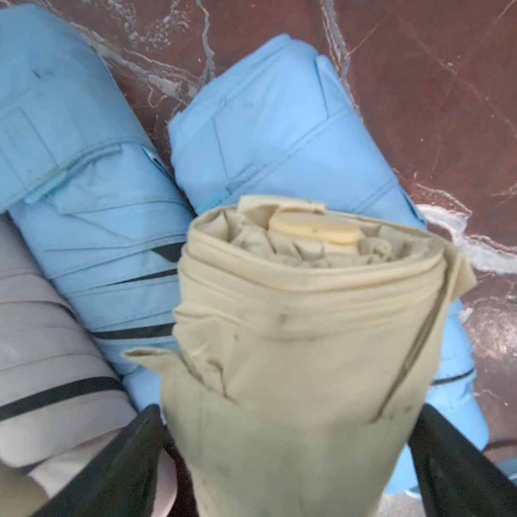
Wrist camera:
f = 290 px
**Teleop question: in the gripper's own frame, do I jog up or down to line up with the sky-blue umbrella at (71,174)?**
It's up in the gripper's frame.

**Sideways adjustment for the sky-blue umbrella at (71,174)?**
Approximately 0.08 m to the left.

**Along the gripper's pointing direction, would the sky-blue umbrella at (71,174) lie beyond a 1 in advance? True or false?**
True

